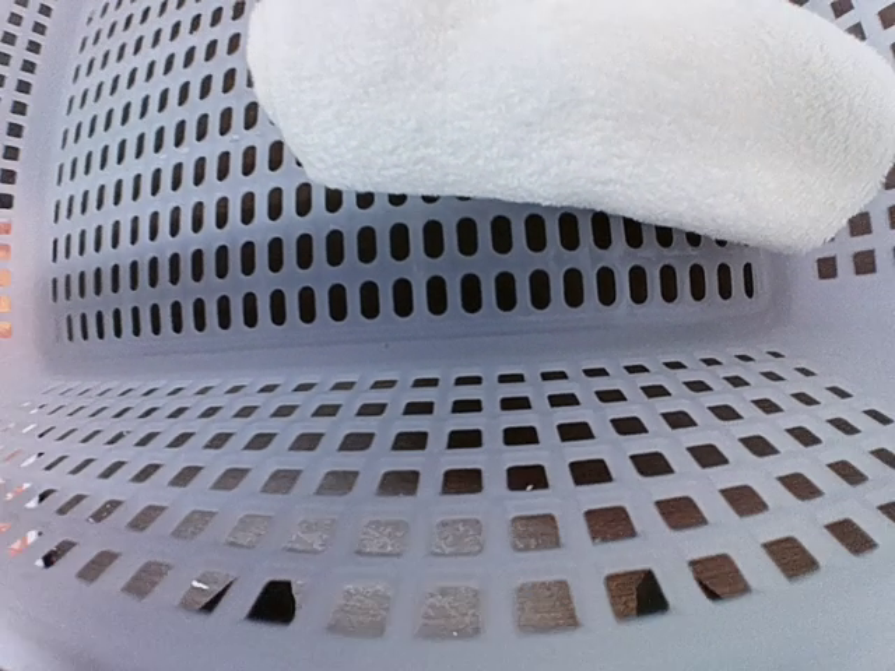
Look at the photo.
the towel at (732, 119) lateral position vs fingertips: right by 48 mm
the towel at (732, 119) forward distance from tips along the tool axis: 16 mm
